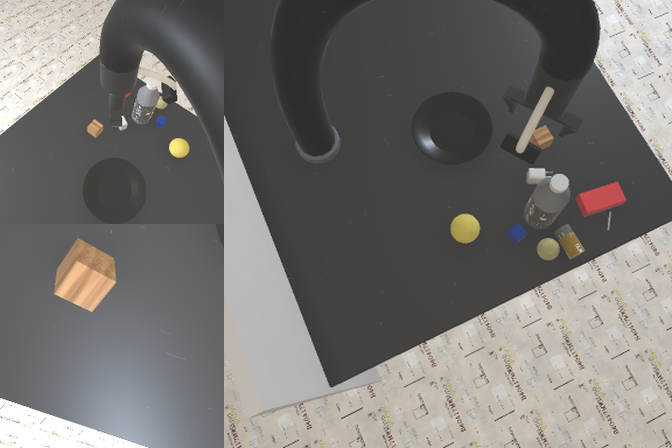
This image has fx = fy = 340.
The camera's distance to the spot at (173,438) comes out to 47.9 cm.
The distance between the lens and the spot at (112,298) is 30.5 cm.
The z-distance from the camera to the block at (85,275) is 24.6 cm.
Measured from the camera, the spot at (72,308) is 31.0 cm away.
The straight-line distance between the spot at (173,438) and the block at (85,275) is 31.4 cm.
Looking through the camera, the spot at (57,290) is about 25.4 cm away.
